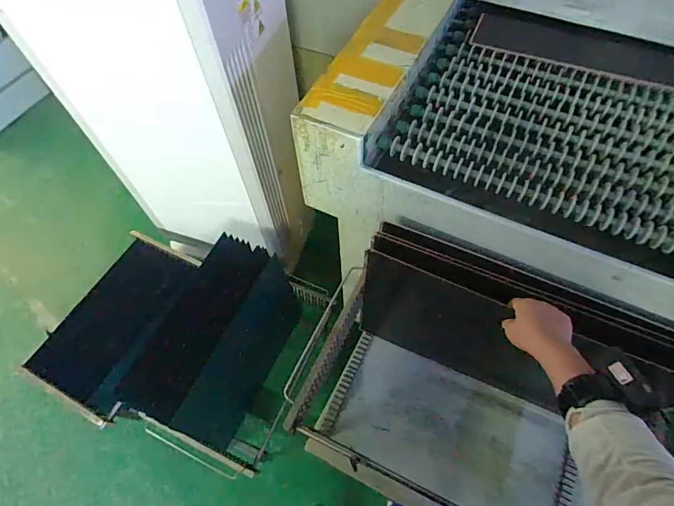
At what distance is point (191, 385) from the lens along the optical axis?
1402 millimetres

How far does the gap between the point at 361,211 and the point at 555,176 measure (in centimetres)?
37.0

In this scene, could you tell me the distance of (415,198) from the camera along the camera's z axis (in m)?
0.724

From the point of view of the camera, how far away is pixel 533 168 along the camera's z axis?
2.417 feet

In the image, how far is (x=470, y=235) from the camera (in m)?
0.731

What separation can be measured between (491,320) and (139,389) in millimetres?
1180

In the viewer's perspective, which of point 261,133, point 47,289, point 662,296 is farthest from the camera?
point 47,289

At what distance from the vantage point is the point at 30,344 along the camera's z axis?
1.653 meters

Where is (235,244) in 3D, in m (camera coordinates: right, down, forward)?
(-0.342, -0.029, 1.369)

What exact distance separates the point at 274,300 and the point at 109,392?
0.640m

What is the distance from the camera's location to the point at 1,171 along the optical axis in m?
2.184

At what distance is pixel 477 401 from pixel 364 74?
785 millimetres

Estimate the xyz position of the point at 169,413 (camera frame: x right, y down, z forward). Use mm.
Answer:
(-572, 547, 1385)

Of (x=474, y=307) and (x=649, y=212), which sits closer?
(x=649, y=212)

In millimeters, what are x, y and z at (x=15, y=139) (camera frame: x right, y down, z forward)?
(-1817, -640, 2293)

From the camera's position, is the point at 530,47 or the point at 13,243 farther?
the point at 13,243

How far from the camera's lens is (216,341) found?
1414mm

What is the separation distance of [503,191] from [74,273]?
184.4 cm

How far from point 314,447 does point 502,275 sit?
0.578 m

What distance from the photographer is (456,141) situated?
0.779 m

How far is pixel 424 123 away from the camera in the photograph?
80.7 cm

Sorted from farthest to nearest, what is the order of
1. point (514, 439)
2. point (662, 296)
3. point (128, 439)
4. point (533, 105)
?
point (128, 439), point (514, 439), point (533, 105), point (662, 296)

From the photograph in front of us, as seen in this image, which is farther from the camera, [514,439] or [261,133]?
[261,133]
